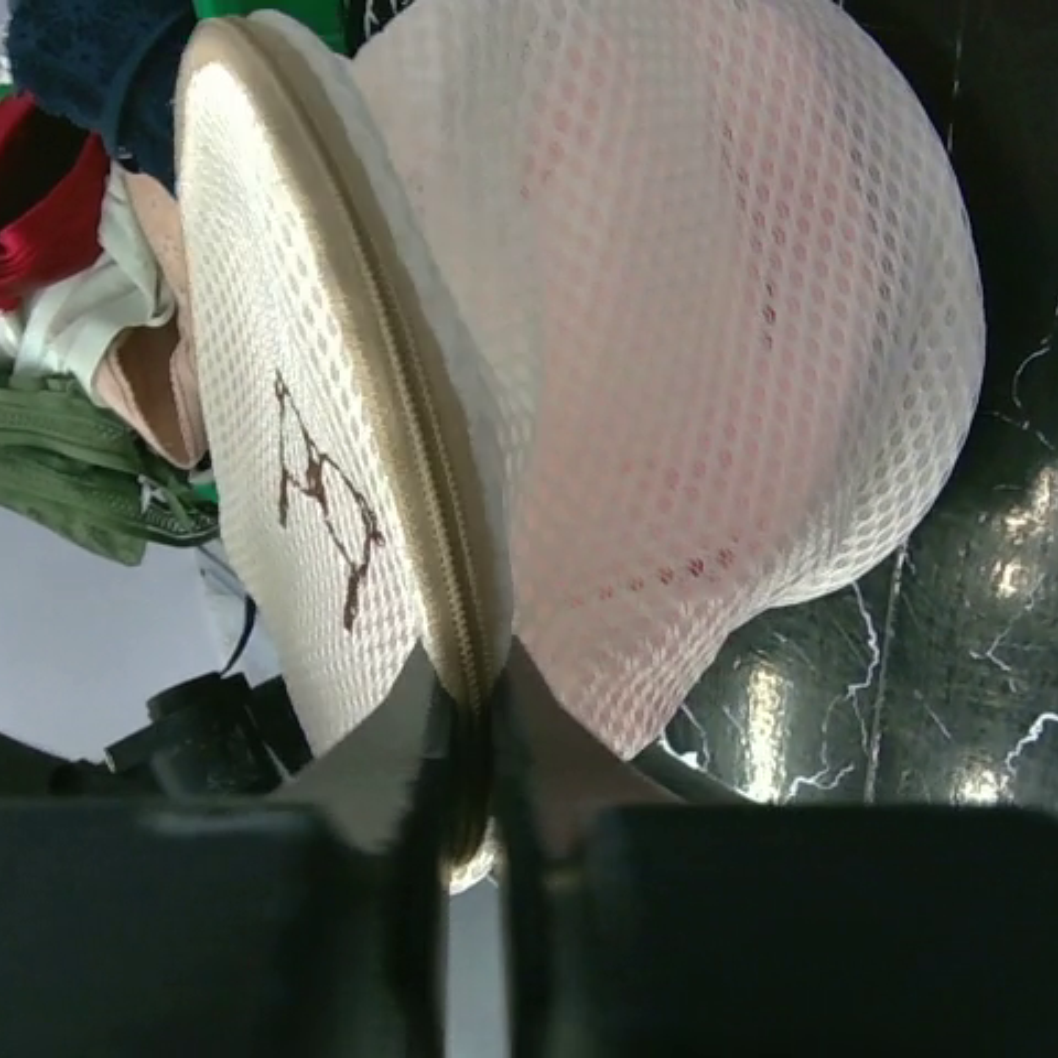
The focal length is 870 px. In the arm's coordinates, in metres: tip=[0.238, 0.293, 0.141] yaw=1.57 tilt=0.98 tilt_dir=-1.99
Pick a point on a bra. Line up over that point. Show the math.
Bra: at (631, 530)
Going straight down, the gripper lands at: (890, 462)
Gap right in the picture ≈ 0.006 m, after correcting for the viewing angle (in raw pixels, the point is left of the landing spot)
Gap up in the picture ≈ 0.017 m, after correcting for the viewing angle (in raw pixels, the point is below the landing spot)
Picture right, in the arm's axes = (cos(yaw), sin(yaw)) = (cos(1.57), sin(1.57)) = (0.001, 1.000)
Picture up, in the arm's axes = (-sin(yaw), cos(yaw)) = (-1.000, 0.001)
Move = gap right · picture right + gap up · picture up = 0.006 · (0.001, 1.000) + 0.017 · (-1.000, 0.001) = (-0.017, 0.006) m
Target = tip + move = (0.238, 0.293) + (-0.017, 0.006) = (0.221, 0.299) m
Distance to move = √((-0.017)² + 0.006²) = 0.018 m
Lined up before moving (within 0.02 m)? 0.018 < 0.02, so yes
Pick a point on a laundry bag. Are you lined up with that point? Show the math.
Laundry bag: at (741, 265)
Going straight down, the gripper lands at: (890, 462)
Gap right in the picture ≈ -0.001 m
Gap up in the picture ≈ 0.057 m
Picture right, in the arm's axes = (cos(yaw), sin(yaw)) = (cos(1.57), sin(1.57)) = (0.001, 1.000)
Picture up, in the arm's axes = (-sin(yaw), cos(yaw)) = (-1.000, 0.001)
Move = gap right · picture right + gap up · picture up = -0.001 · (0.001, 1.000) + 0.057 · (-1.000, 0.001) = (-0.057, -0.001) m
Target = tip + move = (0.238, 0.293) + (-0.057, -0.001) = (0.181, 0.292) m
Distance to move = √((-0.057)² + (-0.001)²) = 0.057 m
Lined up (within 0.02 m)? 0.057 ≥ 0.02, so no
